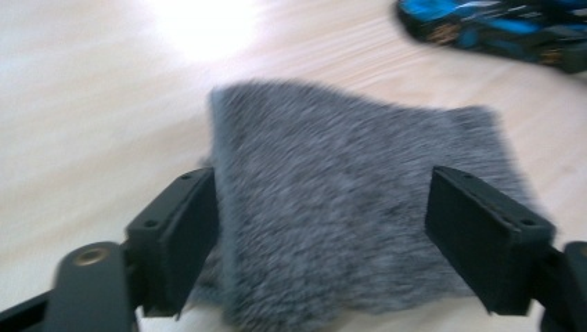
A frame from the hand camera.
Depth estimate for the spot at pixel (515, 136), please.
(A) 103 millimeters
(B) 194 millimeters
B
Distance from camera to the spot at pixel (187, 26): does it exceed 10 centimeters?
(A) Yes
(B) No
A
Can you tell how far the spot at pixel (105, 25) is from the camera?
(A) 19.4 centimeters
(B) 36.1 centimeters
A
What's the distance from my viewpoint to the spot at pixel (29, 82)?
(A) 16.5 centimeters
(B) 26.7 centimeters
A
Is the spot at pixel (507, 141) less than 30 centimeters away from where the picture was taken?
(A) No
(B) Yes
B
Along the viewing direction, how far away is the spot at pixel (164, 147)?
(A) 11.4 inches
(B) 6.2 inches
B
